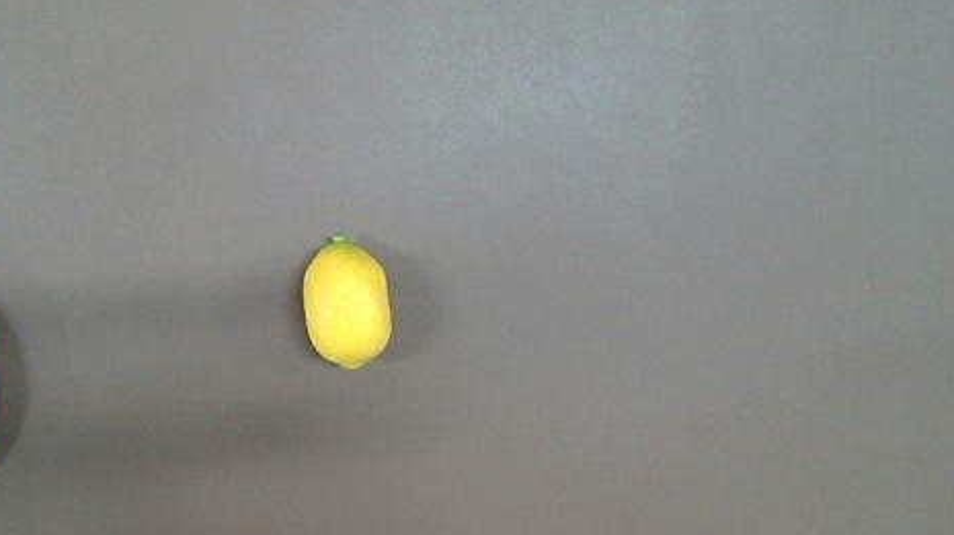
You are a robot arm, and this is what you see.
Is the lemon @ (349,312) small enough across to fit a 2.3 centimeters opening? No
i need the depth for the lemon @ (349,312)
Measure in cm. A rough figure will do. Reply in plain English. About 54 centimeters.
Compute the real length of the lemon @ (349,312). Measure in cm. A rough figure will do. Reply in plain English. Around 10 centimeters, longest side.
